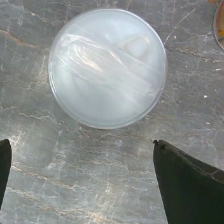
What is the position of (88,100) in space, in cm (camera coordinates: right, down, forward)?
(-1.5, -0.7, 15.6)

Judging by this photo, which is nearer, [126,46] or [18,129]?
[126,46]

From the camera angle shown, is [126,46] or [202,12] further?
[202,12]

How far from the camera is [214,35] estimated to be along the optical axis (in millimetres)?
239

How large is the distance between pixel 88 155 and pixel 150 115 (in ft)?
0.24

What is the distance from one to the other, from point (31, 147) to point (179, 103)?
0.15m

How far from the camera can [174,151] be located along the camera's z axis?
12.7 centimetres

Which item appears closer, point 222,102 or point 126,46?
point 126,46

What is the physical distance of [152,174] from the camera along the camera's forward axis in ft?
0.82

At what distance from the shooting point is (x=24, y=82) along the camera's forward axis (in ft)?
0.78

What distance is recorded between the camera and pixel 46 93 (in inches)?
9.42

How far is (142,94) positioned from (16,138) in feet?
0.48

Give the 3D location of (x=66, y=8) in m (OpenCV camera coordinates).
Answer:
(-0.043, -0.097, 0.233)

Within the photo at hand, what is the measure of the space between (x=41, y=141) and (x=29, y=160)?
0.02 metres

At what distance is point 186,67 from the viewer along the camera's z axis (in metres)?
0.24

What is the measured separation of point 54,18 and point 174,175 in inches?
7.27

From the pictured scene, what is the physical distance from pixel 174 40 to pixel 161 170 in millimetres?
146

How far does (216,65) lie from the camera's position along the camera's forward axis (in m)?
0.24

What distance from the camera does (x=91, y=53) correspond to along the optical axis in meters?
0.15

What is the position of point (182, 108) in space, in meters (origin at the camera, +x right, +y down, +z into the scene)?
(0.067, -0.003, 0.247)

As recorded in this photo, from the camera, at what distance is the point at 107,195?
0.25 meters
